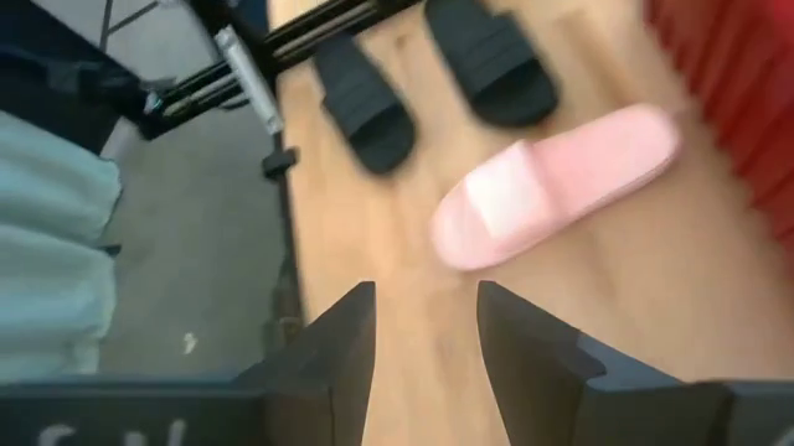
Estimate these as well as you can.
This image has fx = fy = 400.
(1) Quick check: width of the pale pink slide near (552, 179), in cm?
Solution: 9.2 cm
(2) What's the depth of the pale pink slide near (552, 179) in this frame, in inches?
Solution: 16.2 in
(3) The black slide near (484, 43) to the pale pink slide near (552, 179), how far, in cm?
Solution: 17.3 cm
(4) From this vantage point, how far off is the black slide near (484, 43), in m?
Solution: 0.451 m
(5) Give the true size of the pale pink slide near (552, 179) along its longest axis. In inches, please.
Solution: 10.2 in
